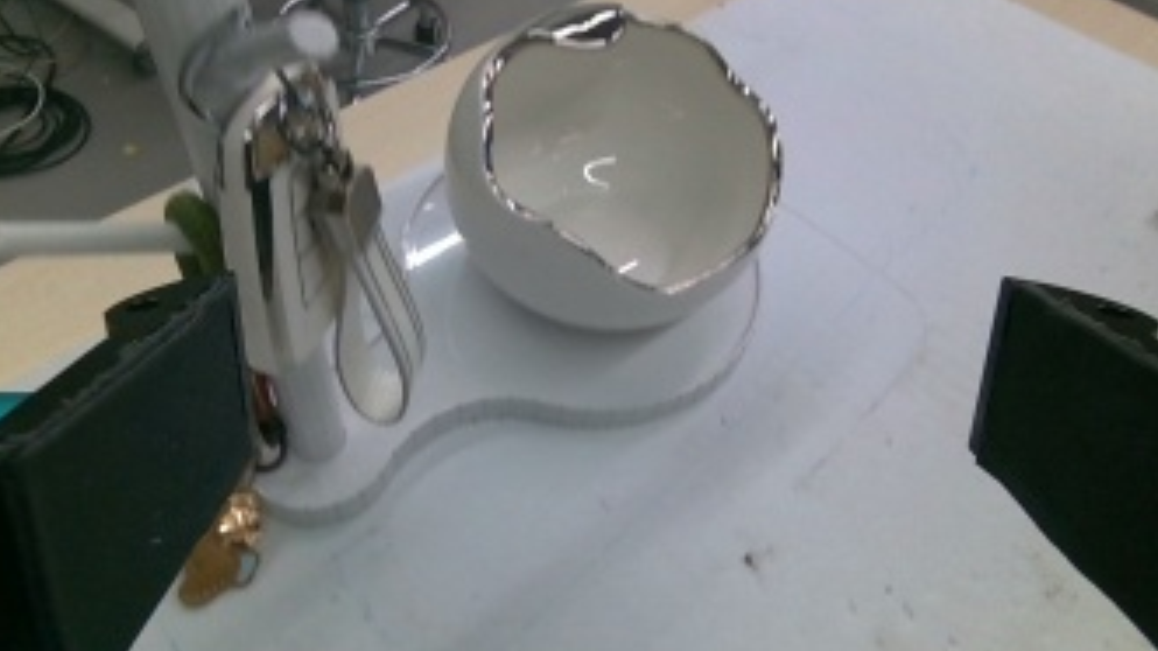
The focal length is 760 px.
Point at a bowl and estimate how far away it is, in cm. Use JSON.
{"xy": [613, 148], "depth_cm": 35.3}
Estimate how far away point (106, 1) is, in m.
1.461
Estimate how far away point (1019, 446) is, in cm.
8.8
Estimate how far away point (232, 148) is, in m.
0.157
